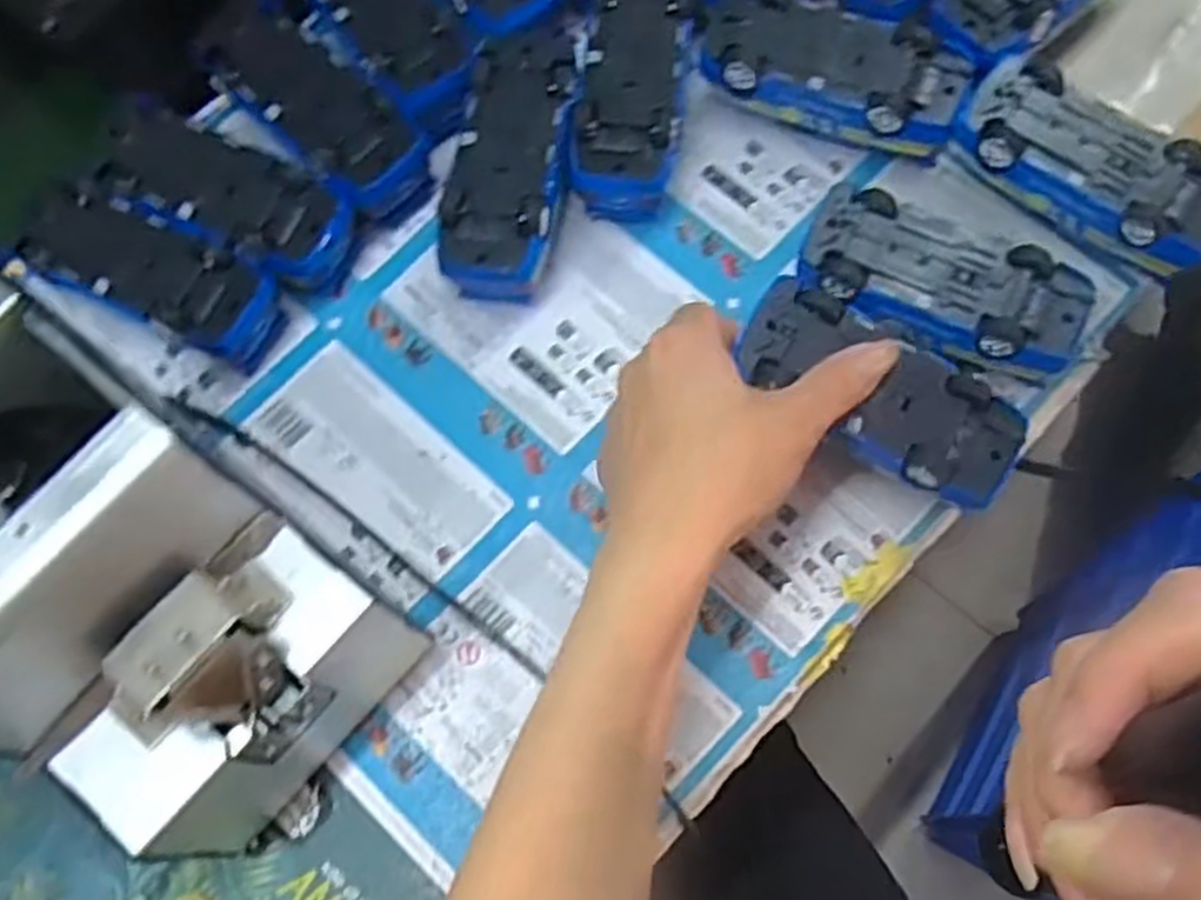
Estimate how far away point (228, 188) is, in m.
0.430
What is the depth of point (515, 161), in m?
0.430
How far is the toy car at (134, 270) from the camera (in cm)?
44.6
